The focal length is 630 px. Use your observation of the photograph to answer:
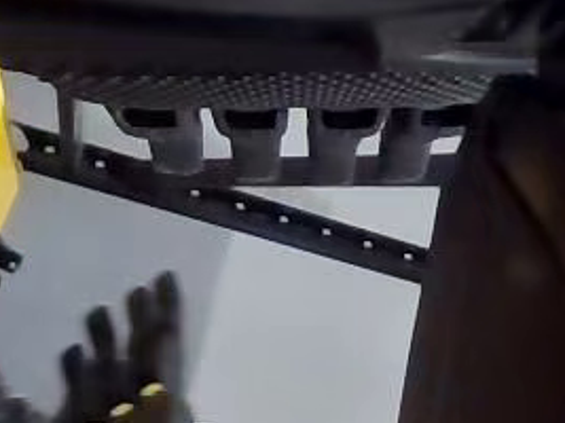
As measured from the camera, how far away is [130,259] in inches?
27.66

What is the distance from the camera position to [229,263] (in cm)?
72.4

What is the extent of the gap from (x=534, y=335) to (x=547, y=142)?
1.7cm

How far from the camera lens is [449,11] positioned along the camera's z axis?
0.175ft

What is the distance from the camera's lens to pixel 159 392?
1.059ft

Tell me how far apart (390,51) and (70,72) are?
35 millimetres

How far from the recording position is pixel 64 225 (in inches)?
27.55

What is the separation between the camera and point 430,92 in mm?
75

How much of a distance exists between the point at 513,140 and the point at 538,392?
0.023 metres

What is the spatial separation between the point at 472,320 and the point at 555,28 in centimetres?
2.8

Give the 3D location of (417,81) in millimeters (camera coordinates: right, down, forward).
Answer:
(15, -14, 69)

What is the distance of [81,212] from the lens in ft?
2.322

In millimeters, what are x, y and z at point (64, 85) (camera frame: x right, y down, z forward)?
(-25, -15, 76)

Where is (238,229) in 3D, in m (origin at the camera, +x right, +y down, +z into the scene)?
(-0.049, 0.022, 0.736)

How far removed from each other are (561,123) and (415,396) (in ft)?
0.133

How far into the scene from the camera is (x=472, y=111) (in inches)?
3.13

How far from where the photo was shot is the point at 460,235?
2.63 inches

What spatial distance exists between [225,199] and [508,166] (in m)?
0.679
